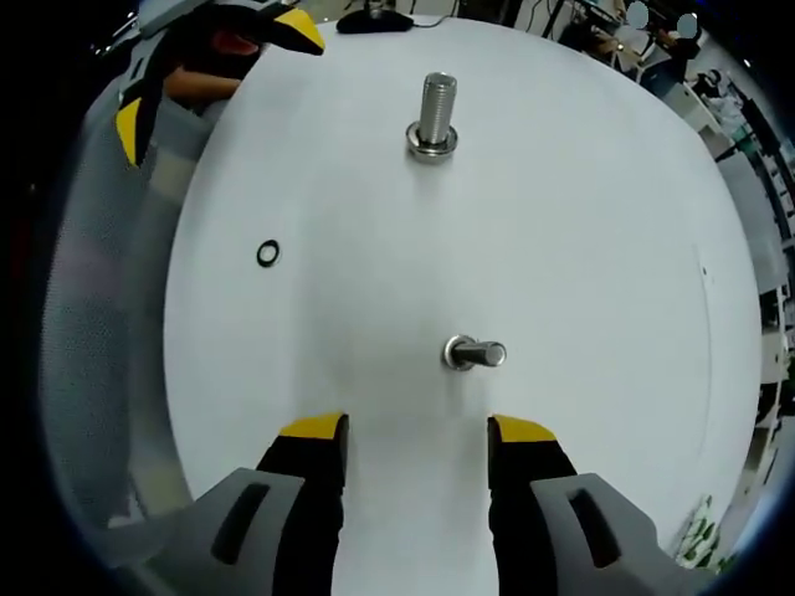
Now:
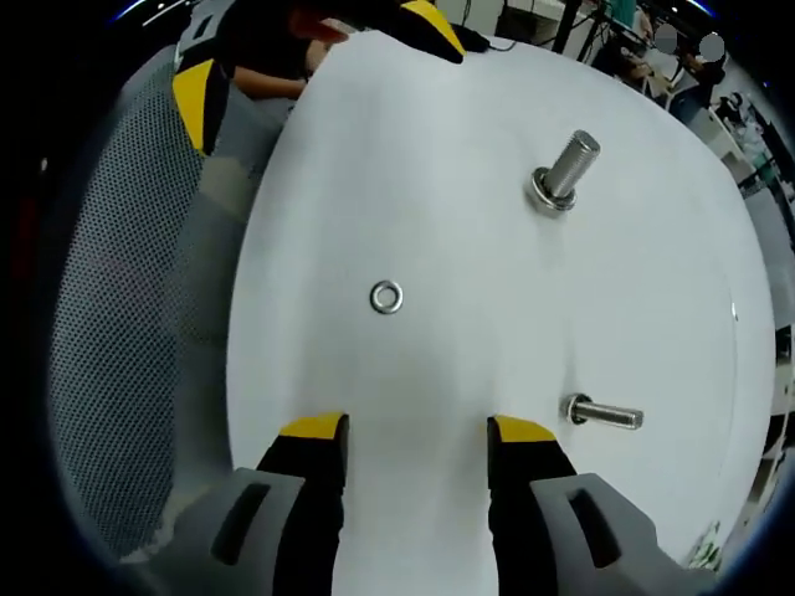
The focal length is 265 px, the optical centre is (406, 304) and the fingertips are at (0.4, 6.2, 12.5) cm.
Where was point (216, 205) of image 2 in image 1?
[161, 198]
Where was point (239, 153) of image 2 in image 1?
[180, 153]
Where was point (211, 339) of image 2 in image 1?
[152, 312]
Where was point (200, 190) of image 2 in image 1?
[151, 186]
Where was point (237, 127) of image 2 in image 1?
[174, 134]
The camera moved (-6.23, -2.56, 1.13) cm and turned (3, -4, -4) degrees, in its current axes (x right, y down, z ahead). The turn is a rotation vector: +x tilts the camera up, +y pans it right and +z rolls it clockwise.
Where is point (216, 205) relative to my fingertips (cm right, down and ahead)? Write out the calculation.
In image 1: (161, 198)
Lens distortion: too large to triangulate
Estimated depth ≈ 15.9 cm
Right of the camera ≈ -15.0 cm
Down from the camera ≈ -7.8 cm
From the fingertips = (right, down, depth) - fingertips = (-15.0, -7.8, 15.9) - (0.4, 6.2, 12.5) = (-15.4, -14.0, 3.4) cm
Between the fingers? no
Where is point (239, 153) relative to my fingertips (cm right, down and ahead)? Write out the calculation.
In image 1: (180, 153)
Lens distortion: too large to triangulate
Estimated depth ≈ 17.2 cm
Right of the camera ≈ -14.9 cm
Down from the camera ≈ -13.5 cm
From the fingertips = (right, down, depth) - fingertips = (-14.9, -13.5, 17.2) - (0.4, 6.2, 12.5) = (-15.3, -19.7, 4.7) cm
Between the fingers? no
